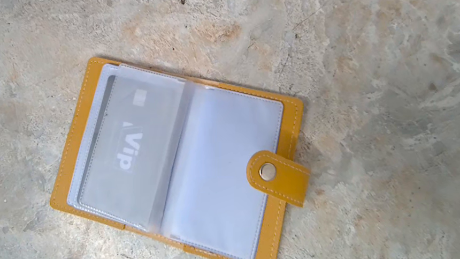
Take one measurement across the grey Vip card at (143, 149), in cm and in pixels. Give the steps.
True size ≈ 5.9 cm
Endpoints: (95, 136), (174, 158)
Size in pixels = √((174 − 95)² + (158 − 136)²) = 82 px
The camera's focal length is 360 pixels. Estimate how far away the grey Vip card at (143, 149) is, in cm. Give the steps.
Depth = focal length × true size ÷ size in pixels = 360 × 5.9 ÷ 82 = 25.9 cm
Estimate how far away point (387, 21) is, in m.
0.240
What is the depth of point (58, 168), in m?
0.266
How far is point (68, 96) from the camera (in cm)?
27.5
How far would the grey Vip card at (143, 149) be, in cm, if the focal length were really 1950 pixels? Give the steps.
Depth = focal length × true size ÷ size in pixels = 1950 × 5.9 ÷ 82 = 140.3 cm
